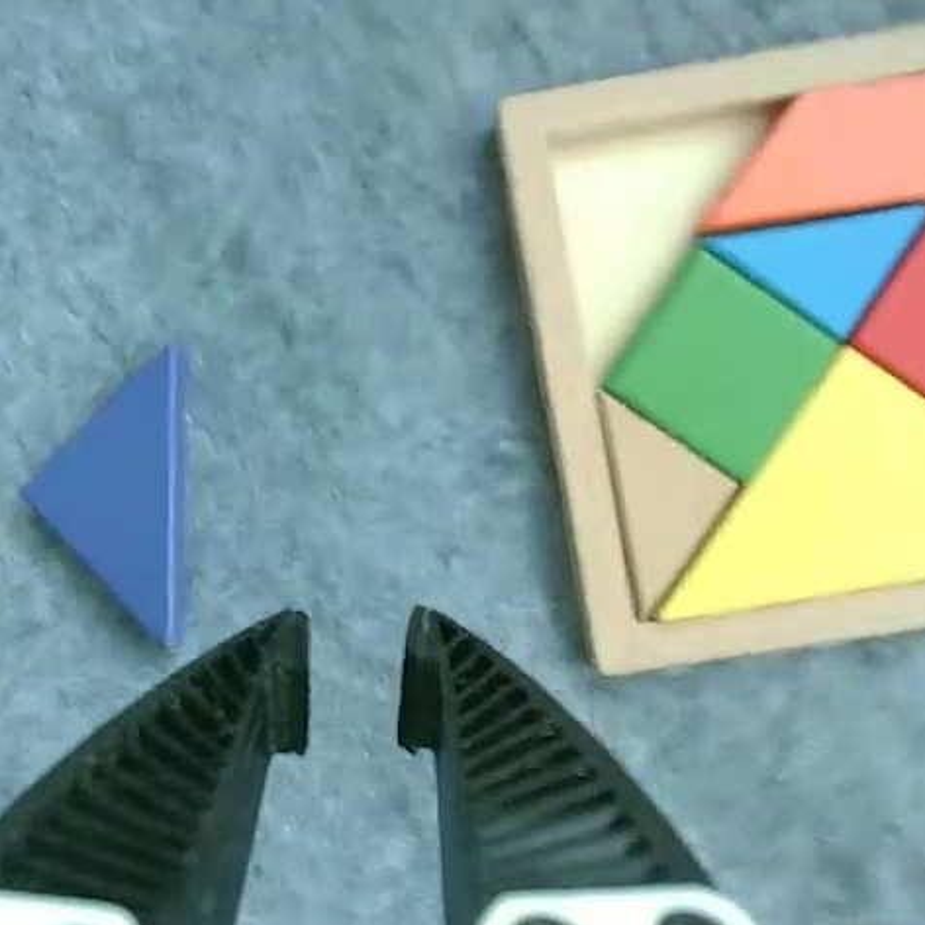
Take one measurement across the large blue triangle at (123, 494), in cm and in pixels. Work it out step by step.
Real size ≈ 3.4 cm
Opposite edges: (24, 493), (183, 496)
Size in pixels = √((183 - 24)² + (496 - 493)²) = 159 px
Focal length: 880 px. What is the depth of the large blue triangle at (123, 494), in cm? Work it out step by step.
Depth = focal length · real size / size in pixels = 880 · 3.4 / 159 = 18.8 cm
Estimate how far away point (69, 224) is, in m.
0.20
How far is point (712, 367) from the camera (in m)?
0.18
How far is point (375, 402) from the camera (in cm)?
19.4
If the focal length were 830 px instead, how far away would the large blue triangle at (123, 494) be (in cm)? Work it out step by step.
Depth = focal length · real size / size in pixels = 830 · 3.4 / 159 = 17.7 cm
